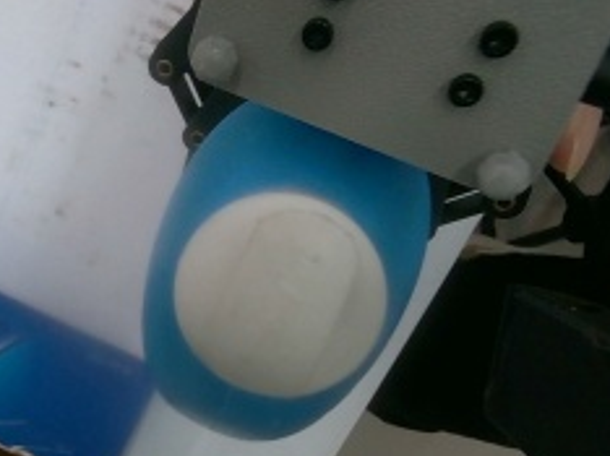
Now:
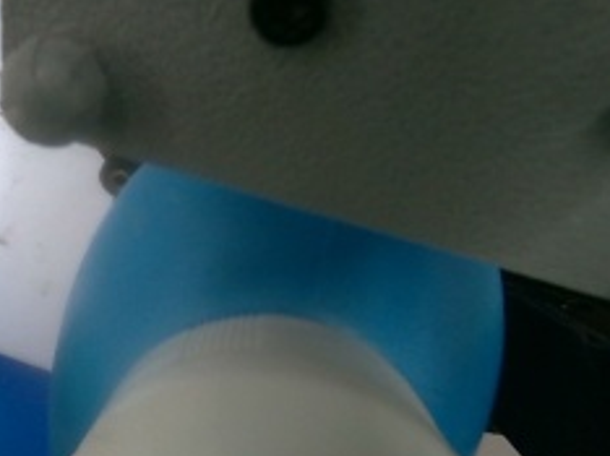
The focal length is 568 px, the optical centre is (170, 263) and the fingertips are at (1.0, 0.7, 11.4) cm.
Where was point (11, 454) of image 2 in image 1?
[56, 391]
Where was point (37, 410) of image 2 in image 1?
[78, 362]
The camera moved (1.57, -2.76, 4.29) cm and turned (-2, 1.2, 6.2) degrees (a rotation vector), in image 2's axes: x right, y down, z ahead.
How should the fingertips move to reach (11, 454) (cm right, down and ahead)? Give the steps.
Match in image 1: (56, 391)
Lens distortion: small
Corrected for the turn = (56, 391) rotated by (2, -1.2, -6.2) degrees = (58, 383)
Parallax in y = 383 - 454 = -71 px
Pixels from centre = 383 - 263 = 120 px
Depth = (focal length × move down - pixels from centre × move ahead) / parallax = (568 × (-2.76) - 120 × 4.29) / (-71) = (-1567.68 - 514.8) / (-71) = -2082.48 / (-71) = 29.3 cm
Right of the camera = (x - centre x) × depth / focal length = (11 - 170) × 29.3 / 568 = -8.2 cm
Down from the camera = (y - centre y) × depth / focal length = (454 - 263) × 29.3 / 568 = 9.9 cm
From the fingertips = (right, down, depth) - fingertips = (-8.2, 9.9, 29.3) - (1.0, 0.7, 11.4) = (-9.2, 9.2, 17.9) cm
Between the fingers? no
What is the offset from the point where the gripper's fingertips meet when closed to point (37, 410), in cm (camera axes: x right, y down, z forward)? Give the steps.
Match in image 1: (78, 362)
Lens distortion: small
Corrected for the turn = (78, 362) rotated by (2, -1.2, -6.2) degrees = (76, 352)
Parallax in y = 352 - 410 = -58 px
Pixels from centre = 352 - 263 = 89 px
Depth = (focal length × move down - pixels from centre × move ahead) / parallax = (568 × (-2.76) - 89 × 4.29) / (-58) = (-1567.68 - 381.81) / (-58) = -1949.49 / (-58) = 33.6 cm
Right of the camera = (x - centre x) × depth / focal length = (37 - 170) × 33.6 / 568 = -7.9 cm
Down from the camera = (y - centre y) × depth / focal length = (410 - 263) × 33.6 / 568 = 8.7 cm
From the fingertips = (right, down, depth) - fingertips = (-7.9, 8.7, 33.6) - (1.0, 0.7, 11.4) = (-8.9, 8.0, 22.2) cm
Between the fingers? no
